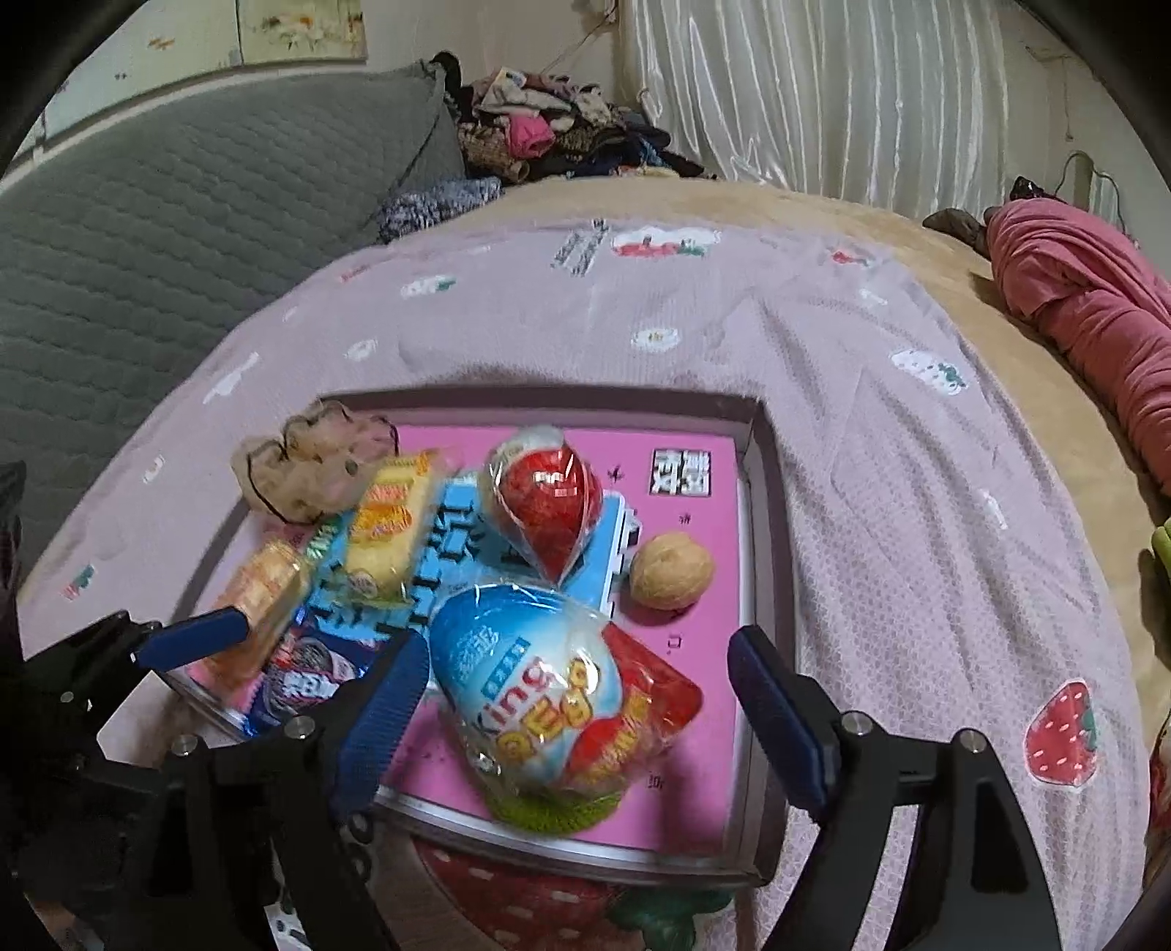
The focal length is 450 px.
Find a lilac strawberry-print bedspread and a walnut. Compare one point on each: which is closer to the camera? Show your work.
Lilac strawberry-print bedspread: pixel (915, 476), depth ≈ 21.2 cm
Walnut: pixel (670, 571), depth ≈ 17.0 cm
Comparison: 17.0 < 21.2
Closer: walnut
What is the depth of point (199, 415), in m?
0.36
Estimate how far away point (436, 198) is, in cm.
88.7
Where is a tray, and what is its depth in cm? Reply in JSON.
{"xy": [765, 586], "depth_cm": 17.8}
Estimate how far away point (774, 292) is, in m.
0.37
